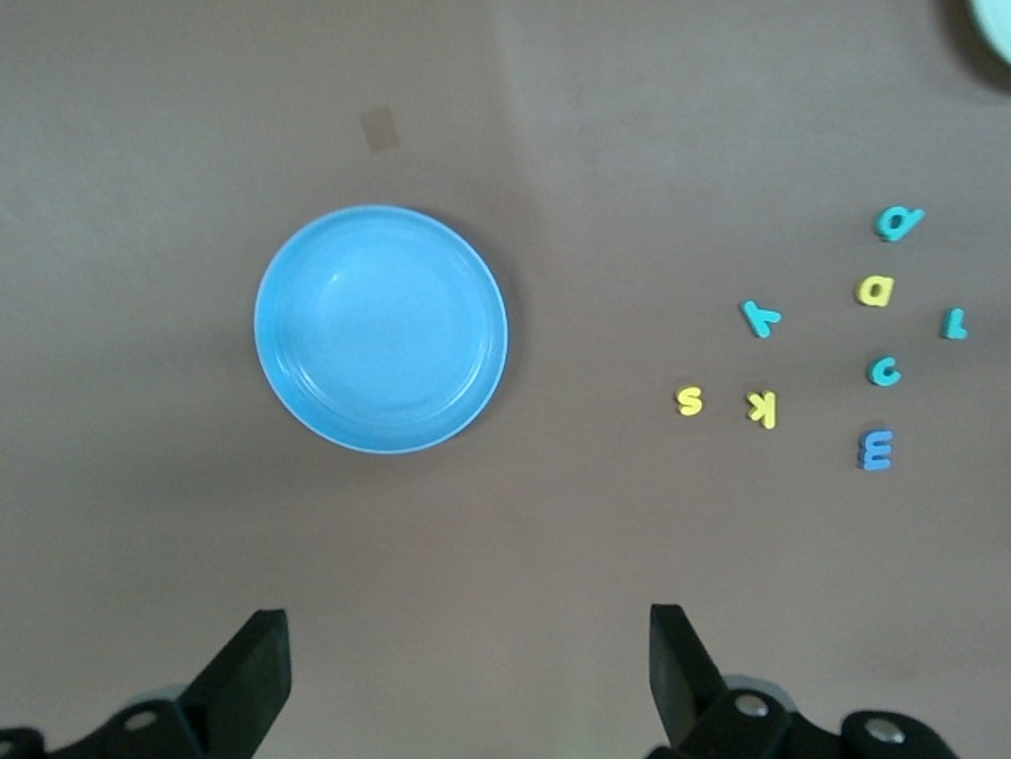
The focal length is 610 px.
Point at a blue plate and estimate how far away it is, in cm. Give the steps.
Location: (381, 328)
Opposite edges: (255, 329), (506, 329)
Size in the image = 506 − 255 = 251 px
Real size ≈ 19.6 cm
Depth = focal length × real size / size in the image = 610 × 19.6 / 251 = 47.6 cm
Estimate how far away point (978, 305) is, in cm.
51.2
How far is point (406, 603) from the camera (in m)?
0.575
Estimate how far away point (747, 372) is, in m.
0.523
